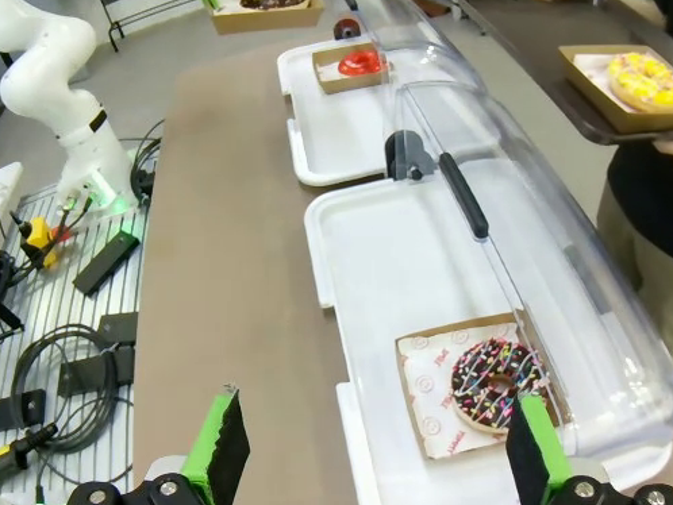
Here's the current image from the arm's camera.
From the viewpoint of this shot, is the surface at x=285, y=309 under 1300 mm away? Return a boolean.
true
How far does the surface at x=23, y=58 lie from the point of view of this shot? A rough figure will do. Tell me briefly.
About 727 mm from the camera.
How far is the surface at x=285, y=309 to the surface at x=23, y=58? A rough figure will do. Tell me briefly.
Looks like 686 mm.
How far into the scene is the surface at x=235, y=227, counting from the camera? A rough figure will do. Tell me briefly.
About 684 mm.
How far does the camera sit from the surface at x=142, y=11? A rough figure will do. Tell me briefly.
Roughly 3138 mm from the viewpoint.
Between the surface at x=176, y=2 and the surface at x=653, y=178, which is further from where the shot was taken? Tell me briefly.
The surface at x=176, y=2.
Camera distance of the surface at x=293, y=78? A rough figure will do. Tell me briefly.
912 mm or so.
